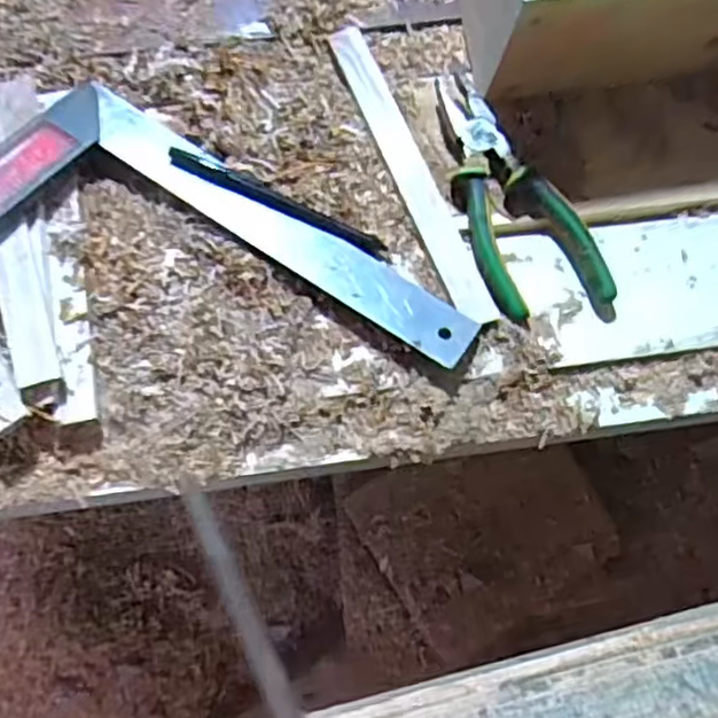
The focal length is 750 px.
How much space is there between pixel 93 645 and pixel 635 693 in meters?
0.587

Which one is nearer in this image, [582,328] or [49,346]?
[49,346]

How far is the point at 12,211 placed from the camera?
43.8 cm

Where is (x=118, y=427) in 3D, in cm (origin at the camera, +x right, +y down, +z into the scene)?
(-13.9, 4.0, 43.4)

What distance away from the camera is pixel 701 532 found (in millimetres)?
836

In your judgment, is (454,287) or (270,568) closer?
(454,287)

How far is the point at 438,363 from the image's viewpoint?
44.2 cm

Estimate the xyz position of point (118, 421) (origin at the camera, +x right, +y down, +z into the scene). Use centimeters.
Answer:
(-13.9, 3.6, 43.3)

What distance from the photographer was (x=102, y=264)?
17.89 inches

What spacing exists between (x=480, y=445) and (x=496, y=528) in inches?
14.10

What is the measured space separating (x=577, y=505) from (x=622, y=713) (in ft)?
1.317

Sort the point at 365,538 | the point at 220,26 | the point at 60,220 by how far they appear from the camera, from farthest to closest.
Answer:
the point at 365,538
the point at 220,26
the point at 60,220

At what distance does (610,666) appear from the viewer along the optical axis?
0.404 m

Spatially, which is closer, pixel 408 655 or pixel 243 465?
pixel 243 465

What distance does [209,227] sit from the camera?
0.468m

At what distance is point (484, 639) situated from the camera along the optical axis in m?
0.766

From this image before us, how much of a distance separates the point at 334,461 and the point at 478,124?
0.235 metres

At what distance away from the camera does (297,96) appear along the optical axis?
1.620 ft

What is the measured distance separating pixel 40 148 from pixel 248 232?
0.137m

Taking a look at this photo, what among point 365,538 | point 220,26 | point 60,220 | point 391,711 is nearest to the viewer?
point 391,711

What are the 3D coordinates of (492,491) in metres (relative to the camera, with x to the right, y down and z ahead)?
(0.142, 0.141, 0.796)

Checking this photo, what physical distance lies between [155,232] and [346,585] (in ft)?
1.525

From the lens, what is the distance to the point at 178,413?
0.437m
